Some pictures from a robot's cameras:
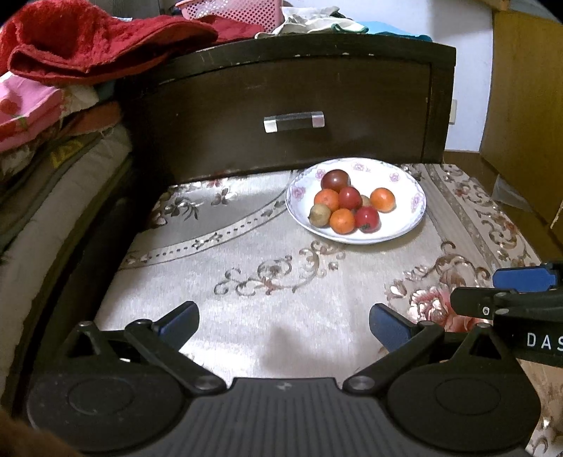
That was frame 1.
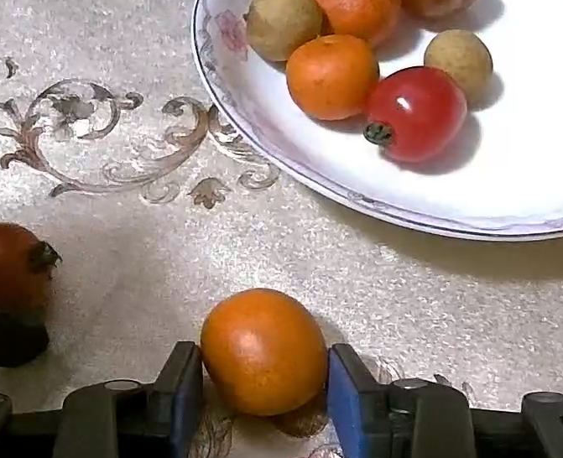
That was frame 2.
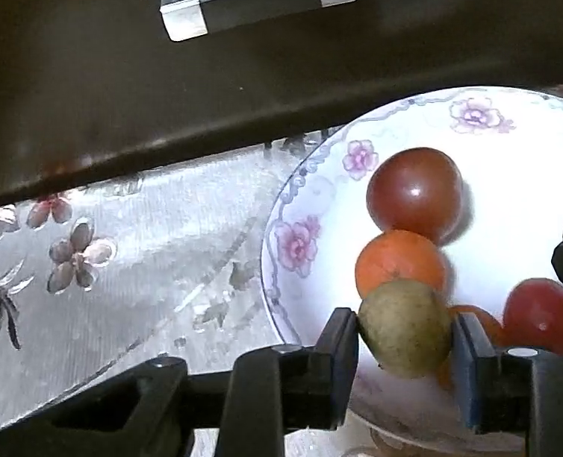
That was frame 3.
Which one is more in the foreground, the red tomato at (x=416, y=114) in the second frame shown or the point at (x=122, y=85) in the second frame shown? red tomato at (x=416, y=114) in the second frame shown
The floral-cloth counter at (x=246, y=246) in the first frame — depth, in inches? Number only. 12.7
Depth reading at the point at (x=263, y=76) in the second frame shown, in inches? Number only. 8.3
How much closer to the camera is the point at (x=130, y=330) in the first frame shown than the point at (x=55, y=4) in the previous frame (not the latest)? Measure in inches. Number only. 6.8
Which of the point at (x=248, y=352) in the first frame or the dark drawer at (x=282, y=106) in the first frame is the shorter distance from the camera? point at (x=248, y=352) in the first frame
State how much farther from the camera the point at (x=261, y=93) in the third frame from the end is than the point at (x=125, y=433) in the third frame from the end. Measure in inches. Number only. 11.9
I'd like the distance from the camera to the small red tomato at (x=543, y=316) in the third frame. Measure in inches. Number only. 6.9
